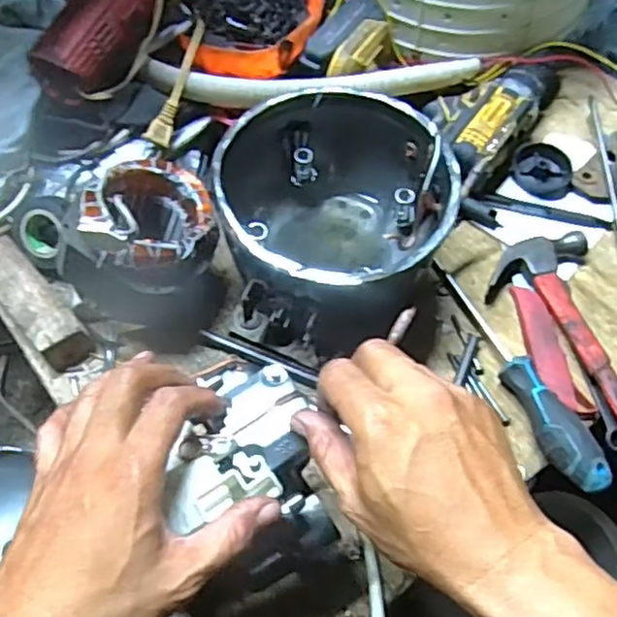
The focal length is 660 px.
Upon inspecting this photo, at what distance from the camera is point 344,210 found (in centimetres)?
60.6

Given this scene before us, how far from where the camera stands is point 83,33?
0.554 metres

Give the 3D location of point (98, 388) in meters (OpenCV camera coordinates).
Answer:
(-0.114, 0.044, 0.357)

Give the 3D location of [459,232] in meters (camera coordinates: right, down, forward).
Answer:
(0.141, -0.071, 0.610)

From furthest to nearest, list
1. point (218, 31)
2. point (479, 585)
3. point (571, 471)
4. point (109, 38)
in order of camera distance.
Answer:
point (218, 31), point (109, 38), point (571, 471), point (479, 585)

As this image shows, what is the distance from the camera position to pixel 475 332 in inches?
21.82

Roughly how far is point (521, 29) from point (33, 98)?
0.472 meters

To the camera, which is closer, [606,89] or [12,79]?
[12,79]

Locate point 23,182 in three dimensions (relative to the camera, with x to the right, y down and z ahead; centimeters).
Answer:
(-25.2, -11.1, 58.0)

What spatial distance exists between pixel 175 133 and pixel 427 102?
244 mm

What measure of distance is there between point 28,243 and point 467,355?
38.4 cm

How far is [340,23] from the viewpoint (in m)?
0.648

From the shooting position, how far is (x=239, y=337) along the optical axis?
0.550m

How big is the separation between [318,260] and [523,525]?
1.076 feet

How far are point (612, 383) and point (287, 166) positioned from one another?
1.052 ft

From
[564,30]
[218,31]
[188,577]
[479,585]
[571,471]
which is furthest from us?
[564,30]

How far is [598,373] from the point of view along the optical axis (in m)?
0.515

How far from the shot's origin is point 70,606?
28.4cm

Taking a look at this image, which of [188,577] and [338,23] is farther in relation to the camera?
[338,23]

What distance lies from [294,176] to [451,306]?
17.8 centimetres

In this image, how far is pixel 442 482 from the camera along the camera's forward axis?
293 millimetres

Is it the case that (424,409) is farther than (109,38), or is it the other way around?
(109,38)

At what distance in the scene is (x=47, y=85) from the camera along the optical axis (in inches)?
22.80
